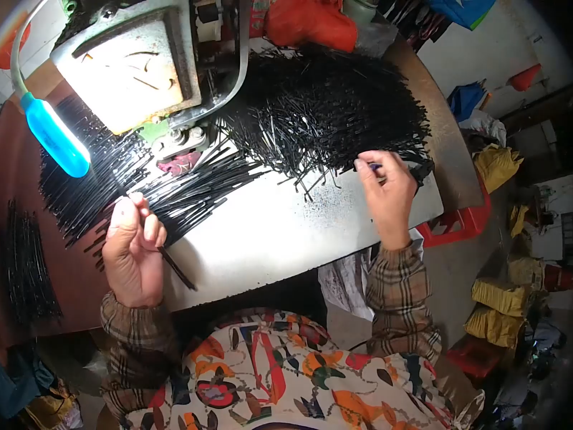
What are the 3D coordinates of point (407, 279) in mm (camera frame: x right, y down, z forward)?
(170, 88, 264)

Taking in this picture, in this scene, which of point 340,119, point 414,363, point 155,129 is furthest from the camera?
point 340,119

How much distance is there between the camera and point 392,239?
271 millimetres

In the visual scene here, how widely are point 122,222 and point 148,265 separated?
5.9cm

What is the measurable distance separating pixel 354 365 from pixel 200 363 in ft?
0.691

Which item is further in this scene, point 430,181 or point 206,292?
point 430,181

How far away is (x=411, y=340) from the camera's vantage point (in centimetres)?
23.6

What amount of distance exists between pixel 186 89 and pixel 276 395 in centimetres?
31.3

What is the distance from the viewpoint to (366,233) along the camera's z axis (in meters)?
0.348

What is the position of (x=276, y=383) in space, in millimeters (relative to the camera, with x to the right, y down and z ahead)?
(-9, 196, 201)

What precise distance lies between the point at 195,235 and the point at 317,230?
18.1 centimetres

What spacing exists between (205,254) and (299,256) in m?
0.136

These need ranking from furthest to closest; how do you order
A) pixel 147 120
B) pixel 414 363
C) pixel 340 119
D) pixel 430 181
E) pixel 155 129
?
pixel 430 181 > pixel 340 119 > pixel 155 129 > pixel 414 363 > pixel 147 120

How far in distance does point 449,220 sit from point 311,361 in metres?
1.615

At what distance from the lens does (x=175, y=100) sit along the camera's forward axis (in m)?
0.148

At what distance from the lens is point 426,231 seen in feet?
3.823

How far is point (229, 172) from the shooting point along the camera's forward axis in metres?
0.311

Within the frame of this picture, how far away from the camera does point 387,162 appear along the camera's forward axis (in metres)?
0.269

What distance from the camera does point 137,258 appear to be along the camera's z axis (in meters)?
0.206

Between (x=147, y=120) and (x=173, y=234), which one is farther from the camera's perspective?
(x=173, y=234)

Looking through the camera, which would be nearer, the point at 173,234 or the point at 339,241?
the point at 173,234

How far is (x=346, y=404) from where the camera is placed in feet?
0.517

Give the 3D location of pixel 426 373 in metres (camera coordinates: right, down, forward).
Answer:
(0.185, 0.200, 0.184)
